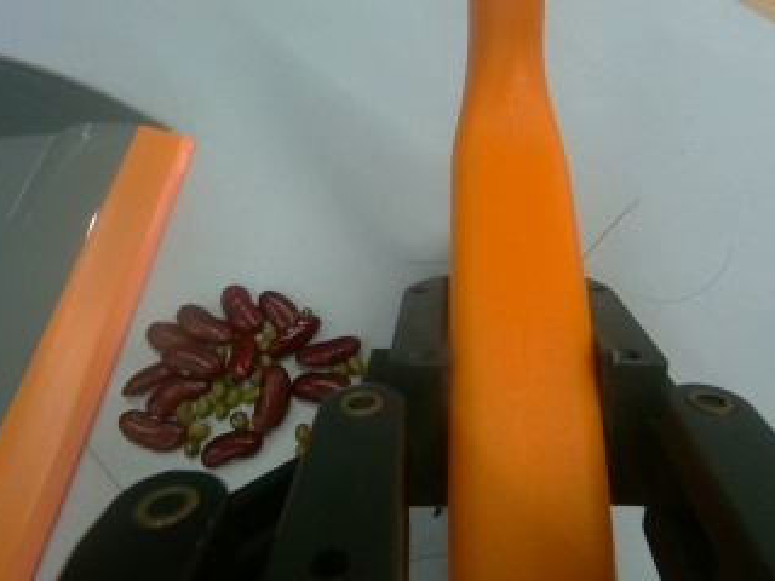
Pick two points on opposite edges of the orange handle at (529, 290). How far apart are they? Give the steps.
Physical size ≈ 2.2 cm
Opposite edges: (451, 293), (585, 288)
Size in the image = √((585 - 451)² + (293 - 288)²) = 134 px
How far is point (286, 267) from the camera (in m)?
0.159
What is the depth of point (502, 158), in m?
0.103
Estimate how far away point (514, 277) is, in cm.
8.9
